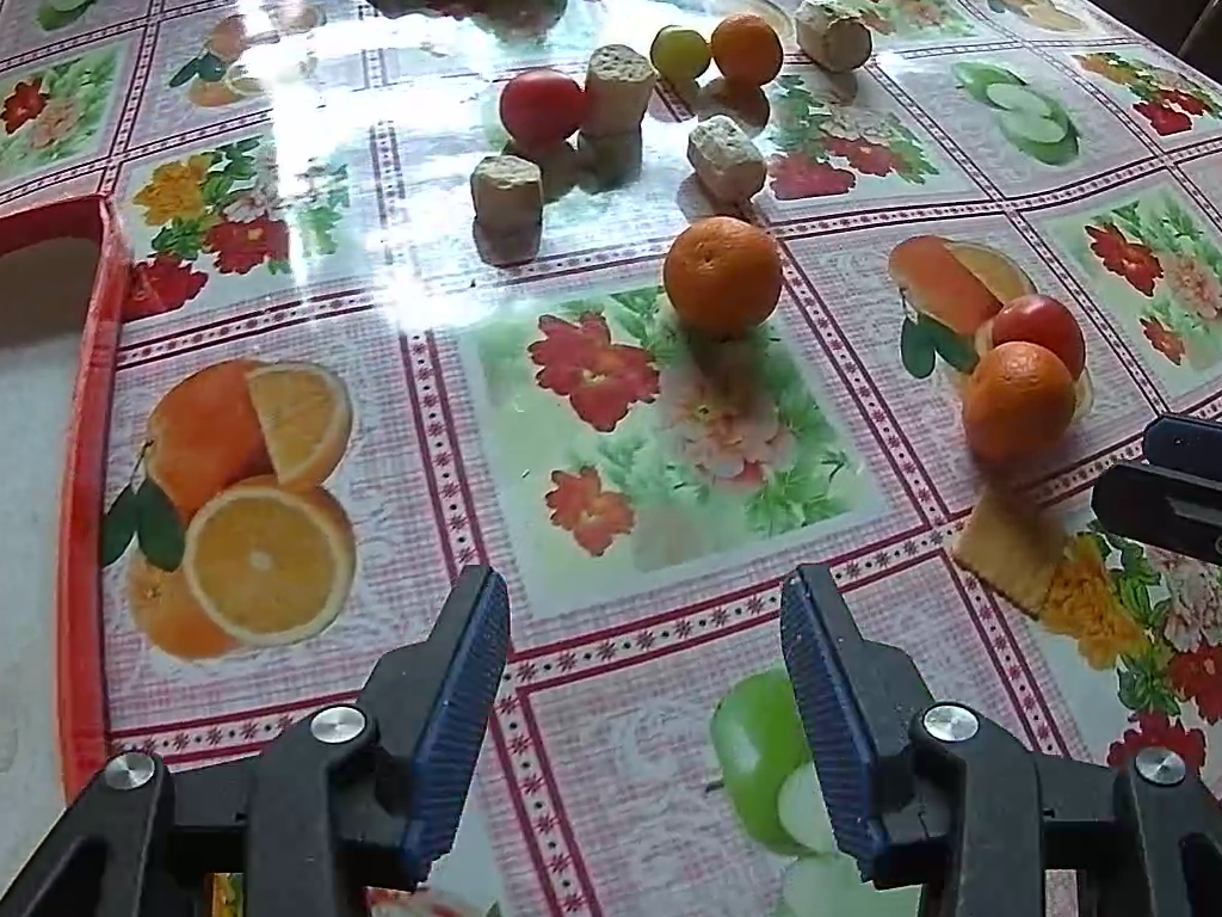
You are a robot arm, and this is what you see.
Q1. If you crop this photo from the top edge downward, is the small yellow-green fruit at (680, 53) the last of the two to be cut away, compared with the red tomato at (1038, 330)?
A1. no

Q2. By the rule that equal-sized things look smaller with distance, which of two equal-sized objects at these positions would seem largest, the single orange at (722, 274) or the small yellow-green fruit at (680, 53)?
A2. the single orange

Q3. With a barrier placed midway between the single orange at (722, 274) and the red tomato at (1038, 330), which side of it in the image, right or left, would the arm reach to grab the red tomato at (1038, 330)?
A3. right

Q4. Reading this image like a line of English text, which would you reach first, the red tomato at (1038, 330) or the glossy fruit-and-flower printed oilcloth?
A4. the glossy fruit-and-flower printed oilcloth

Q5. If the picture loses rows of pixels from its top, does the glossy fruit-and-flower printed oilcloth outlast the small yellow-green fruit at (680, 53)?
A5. yes

